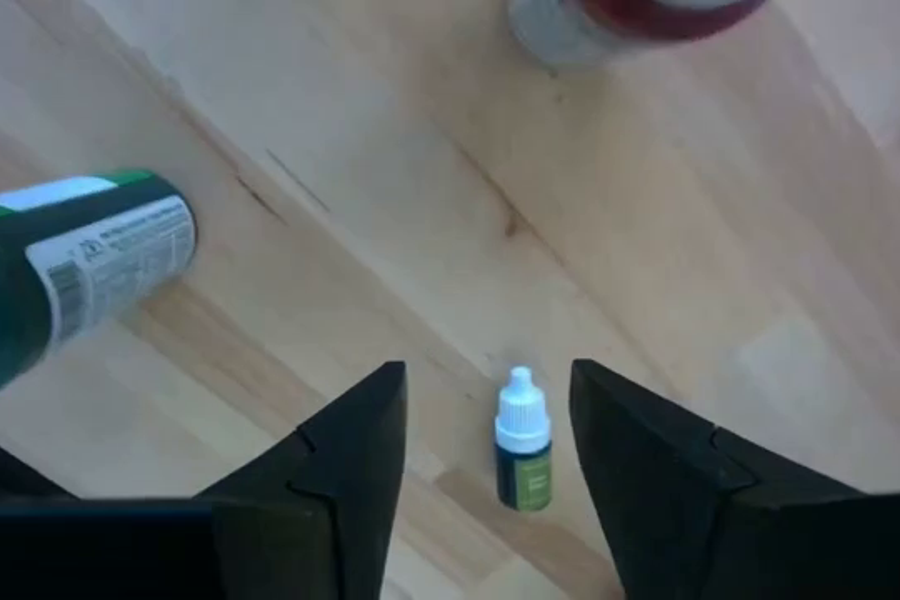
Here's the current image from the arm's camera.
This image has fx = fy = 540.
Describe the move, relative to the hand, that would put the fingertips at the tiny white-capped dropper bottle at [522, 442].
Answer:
0.013 m right, 0.046 m down, 0.049 m forward.
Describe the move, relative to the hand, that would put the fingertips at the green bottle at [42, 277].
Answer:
0.086 m left, 0.025 m up, 0.001 m back.
